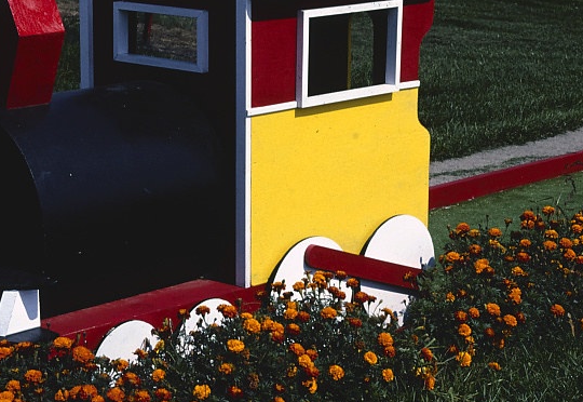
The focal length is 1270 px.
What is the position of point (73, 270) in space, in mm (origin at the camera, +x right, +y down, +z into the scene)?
(-791, 254, 4588)

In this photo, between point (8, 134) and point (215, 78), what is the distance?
97 cm

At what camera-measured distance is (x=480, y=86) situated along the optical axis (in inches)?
443

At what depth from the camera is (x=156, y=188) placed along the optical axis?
4780 mm

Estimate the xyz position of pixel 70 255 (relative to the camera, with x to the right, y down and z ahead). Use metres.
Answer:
(-0.80, 0.20, 4.54)

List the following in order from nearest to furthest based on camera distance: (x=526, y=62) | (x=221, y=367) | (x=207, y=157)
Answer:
(x=221, y=367), (x=207, y=157), (x=526, y=62)

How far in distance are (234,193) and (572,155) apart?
422 cm

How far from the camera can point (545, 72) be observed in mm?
12048

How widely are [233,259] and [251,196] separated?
280 millimetres

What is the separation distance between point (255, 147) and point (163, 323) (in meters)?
0.80

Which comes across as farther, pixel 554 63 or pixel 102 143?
pixel 554 63

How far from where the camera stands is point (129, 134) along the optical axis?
4.76 m

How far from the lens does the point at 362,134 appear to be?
5.49 metres

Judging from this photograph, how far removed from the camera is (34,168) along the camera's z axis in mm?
4400

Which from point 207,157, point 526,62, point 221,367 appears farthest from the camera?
point 526,62

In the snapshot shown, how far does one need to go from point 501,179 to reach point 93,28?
137 inches

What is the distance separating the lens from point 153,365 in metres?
4.38

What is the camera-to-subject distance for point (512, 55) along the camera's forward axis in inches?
511

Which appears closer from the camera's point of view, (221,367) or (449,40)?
(221,367)

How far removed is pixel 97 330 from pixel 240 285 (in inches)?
30.0

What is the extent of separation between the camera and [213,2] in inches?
198

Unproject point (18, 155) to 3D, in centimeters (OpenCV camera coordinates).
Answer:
(-95, -16, 441)
